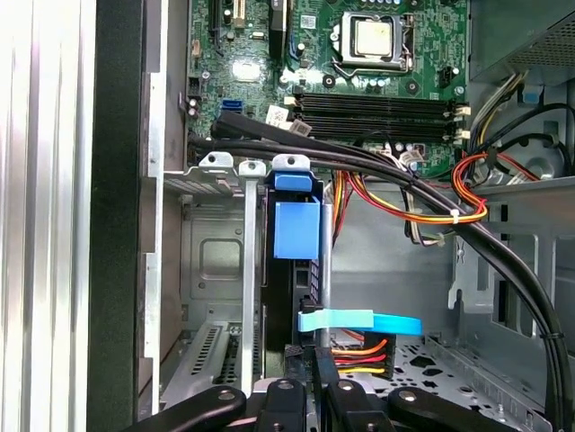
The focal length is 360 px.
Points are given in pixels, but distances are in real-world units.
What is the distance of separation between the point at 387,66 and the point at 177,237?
233mm

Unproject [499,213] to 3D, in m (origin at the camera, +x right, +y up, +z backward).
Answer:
(0.164, 0.005, -0.273)

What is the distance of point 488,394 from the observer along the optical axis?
0.225m

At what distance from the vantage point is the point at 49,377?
0.306 metres

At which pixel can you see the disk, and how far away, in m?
(292, 271), 0.169 m

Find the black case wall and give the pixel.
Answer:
(122,225)

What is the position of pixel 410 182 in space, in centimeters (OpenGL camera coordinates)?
(8.6, 2.7, -25.1)

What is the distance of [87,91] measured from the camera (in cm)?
30.9

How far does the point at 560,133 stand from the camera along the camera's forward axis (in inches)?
13.08

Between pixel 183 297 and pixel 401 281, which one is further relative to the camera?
pixel 401 281

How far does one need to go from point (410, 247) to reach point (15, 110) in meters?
0.372

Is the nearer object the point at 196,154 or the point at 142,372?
the point at 142,372

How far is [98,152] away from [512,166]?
11.95 inches

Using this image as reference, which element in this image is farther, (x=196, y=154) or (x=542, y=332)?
(x=196, y=154)

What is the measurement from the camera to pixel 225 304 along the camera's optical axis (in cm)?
31.4

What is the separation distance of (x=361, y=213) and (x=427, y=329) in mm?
125

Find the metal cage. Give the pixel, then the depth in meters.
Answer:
(211,262), 0.314 meters

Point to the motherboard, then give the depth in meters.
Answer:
(376, 54), 0.307 meters

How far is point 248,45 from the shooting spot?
0.995 ft

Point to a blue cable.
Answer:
(359, 321)

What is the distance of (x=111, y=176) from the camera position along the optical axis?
0.142m

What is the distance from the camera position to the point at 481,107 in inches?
12.94
